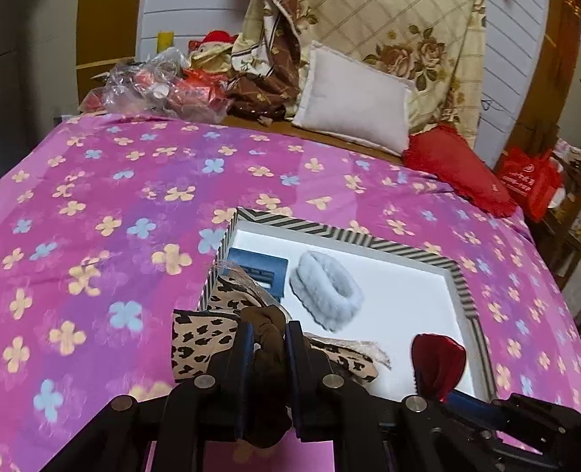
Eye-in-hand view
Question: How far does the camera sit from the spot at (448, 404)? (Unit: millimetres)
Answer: about 123 mm

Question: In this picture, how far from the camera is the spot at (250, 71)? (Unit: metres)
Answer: about 0.736 m

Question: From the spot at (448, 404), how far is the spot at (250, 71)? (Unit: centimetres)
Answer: about 89.9 cm

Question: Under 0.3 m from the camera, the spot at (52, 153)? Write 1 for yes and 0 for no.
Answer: 0

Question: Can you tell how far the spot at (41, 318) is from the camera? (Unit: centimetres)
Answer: about 18.7 cm

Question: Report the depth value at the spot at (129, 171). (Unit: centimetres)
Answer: about 40.3 cm

